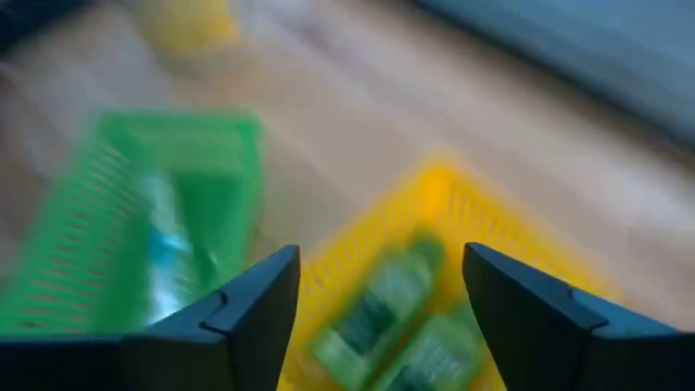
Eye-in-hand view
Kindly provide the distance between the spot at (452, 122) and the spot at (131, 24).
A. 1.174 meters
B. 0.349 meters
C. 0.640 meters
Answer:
B
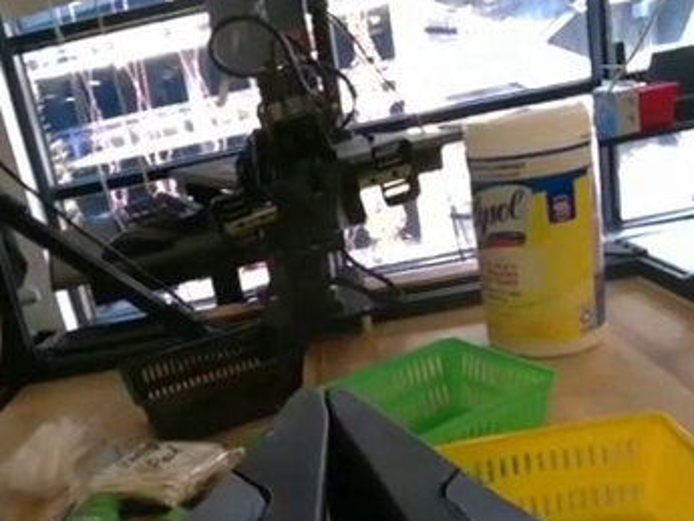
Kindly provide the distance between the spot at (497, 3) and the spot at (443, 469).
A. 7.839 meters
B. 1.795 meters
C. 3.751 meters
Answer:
C
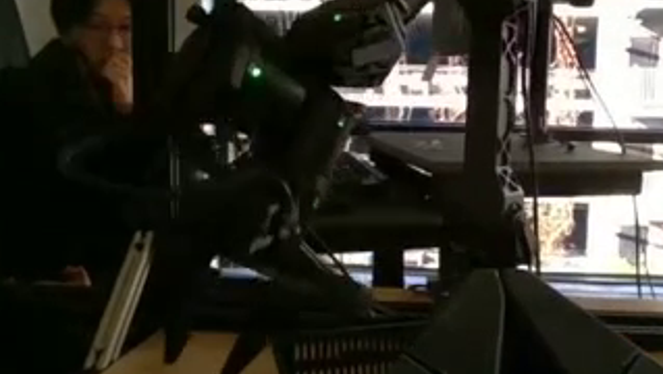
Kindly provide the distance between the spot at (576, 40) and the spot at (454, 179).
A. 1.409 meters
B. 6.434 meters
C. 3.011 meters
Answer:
C
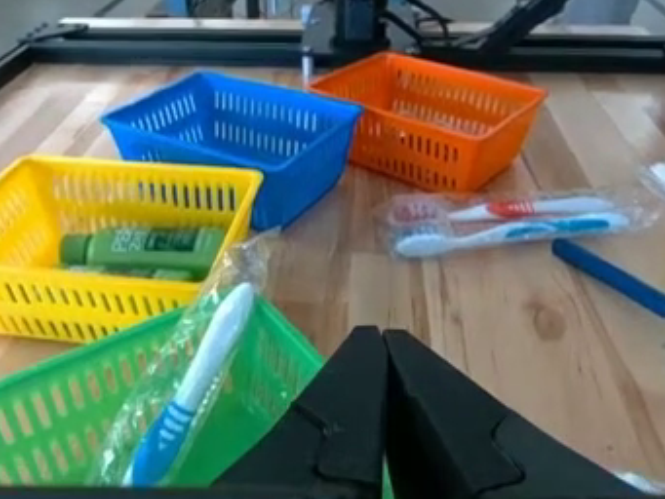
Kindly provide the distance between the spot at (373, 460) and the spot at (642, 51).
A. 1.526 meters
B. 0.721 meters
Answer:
B
